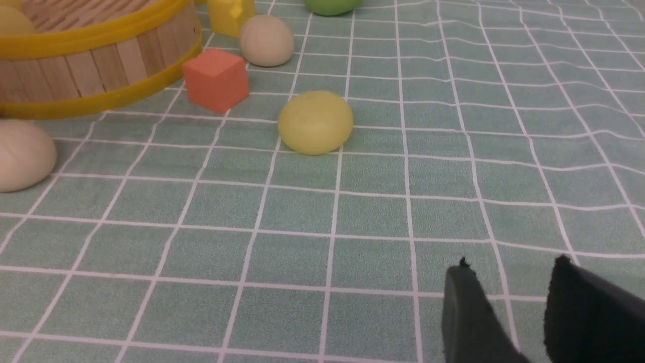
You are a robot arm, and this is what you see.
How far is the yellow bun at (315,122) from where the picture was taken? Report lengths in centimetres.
29.6cm
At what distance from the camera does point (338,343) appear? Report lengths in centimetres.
21.1cm
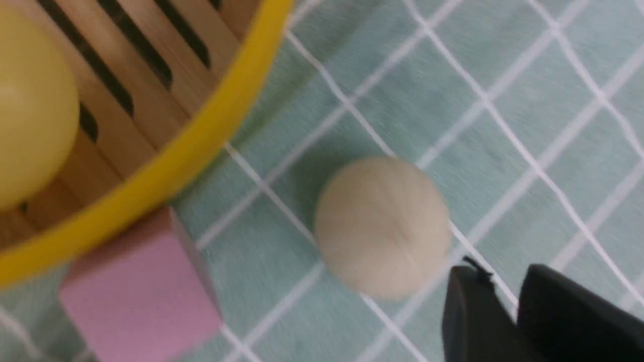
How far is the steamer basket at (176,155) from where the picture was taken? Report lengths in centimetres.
11.6cm
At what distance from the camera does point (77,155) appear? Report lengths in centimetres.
16.1cm
